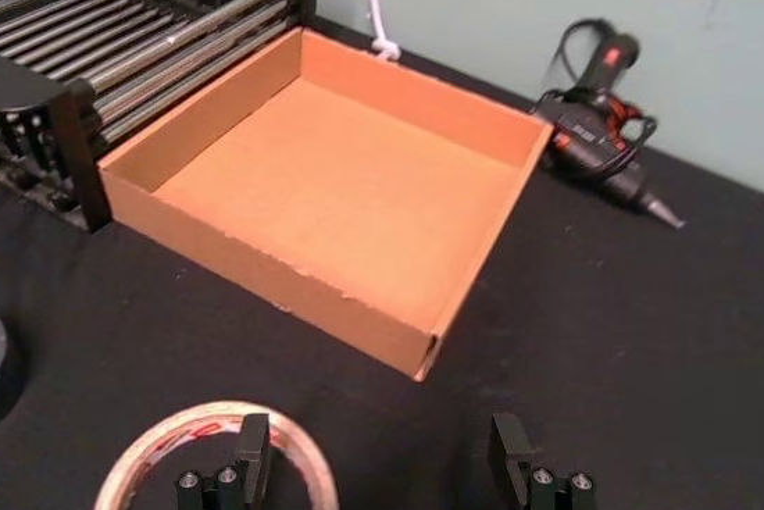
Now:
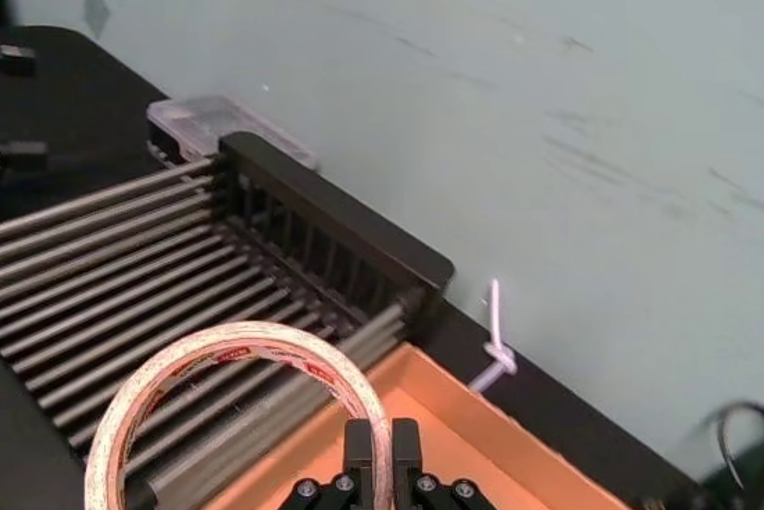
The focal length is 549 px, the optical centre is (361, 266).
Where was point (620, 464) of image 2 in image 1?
hidden
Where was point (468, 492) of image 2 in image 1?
on the gripper
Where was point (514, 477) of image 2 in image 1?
[404, 118]
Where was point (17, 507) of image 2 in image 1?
out of view
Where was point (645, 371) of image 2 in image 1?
[503, 24]
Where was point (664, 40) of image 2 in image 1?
out of view
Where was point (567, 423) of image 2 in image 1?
hidden
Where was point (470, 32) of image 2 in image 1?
out of view
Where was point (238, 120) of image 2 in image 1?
out of view
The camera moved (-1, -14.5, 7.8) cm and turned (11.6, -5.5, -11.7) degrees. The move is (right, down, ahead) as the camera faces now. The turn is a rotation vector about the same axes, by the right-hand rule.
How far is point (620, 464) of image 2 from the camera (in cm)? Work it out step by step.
Same point in image 1: hidden, so can't triangulate
Estimated depth ≈ 36.4 cm
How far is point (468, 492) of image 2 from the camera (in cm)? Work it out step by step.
Same point in image 1: it moves with the camera, so can't triangulate
Estimated depth ≈ 14.8 cm
